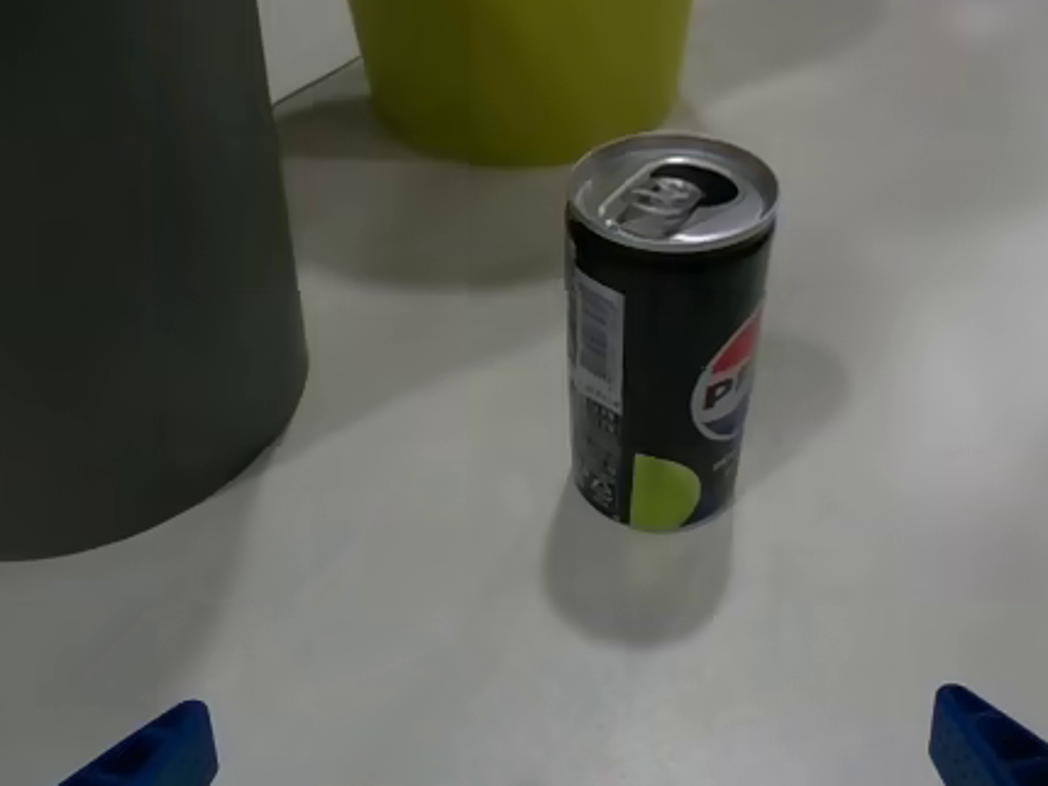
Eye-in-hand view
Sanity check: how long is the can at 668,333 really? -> 11.2 cm
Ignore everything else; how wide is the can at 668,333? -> 5.0 cm
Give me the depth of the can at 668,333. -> 23.3 cm
